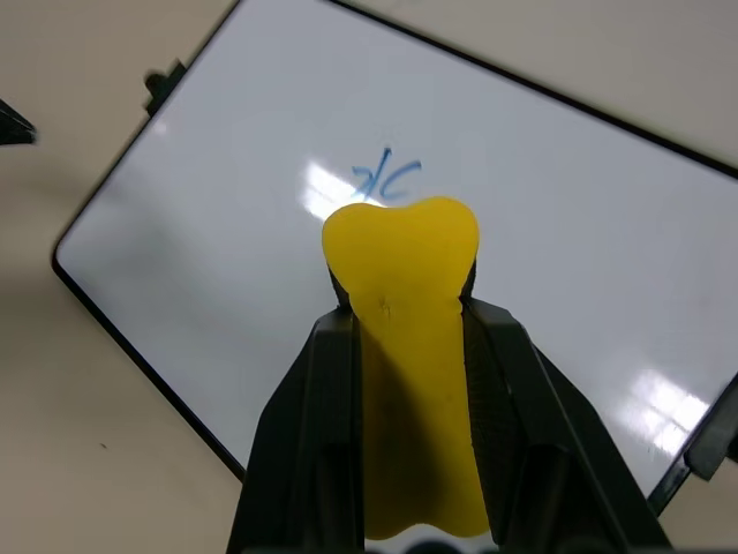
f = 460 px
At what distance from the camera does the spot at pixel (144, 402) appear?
7.8 inches
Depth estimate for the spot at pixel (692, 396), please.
5.9 inches
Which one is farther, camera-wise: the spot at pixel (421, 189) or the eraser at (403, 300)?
the spot at pixel (421, 189)
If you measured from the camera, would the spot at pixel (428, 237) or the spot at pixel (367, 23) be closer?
the spot at pixel (428, 237)
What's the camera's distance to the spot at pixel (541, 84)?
7.5 inches
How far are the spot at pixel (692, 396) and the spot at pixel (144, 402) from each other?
8.4 inches
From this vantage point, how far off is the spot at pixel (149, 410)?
7.8 inches
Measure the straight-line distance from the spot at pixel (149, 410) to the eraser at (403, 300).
6.1 inches
